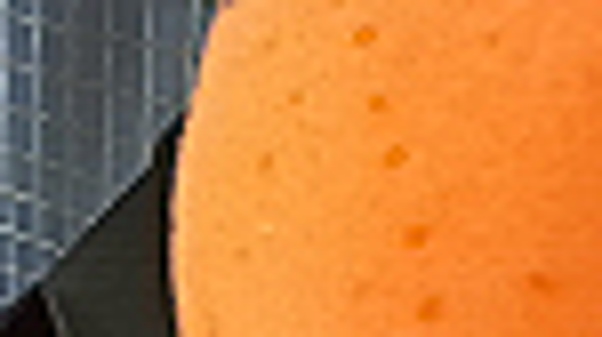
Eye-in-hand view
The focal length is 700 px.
the spot at pixel 132,308 z-depth (inches) ... 17.9
farther of the spot at pixel 108,36 and the spot at pixel 20,188 ... spot at pixel 20,188
the spot at pixel 124,60 range from camera (inches) ... 28.2
3D dist the spot at pixel 116,36 to the spot at pixel 132,308 (inches) ... 13.7
the spot at pixel 116,36 depth (from camera) (inches) ... 28.1
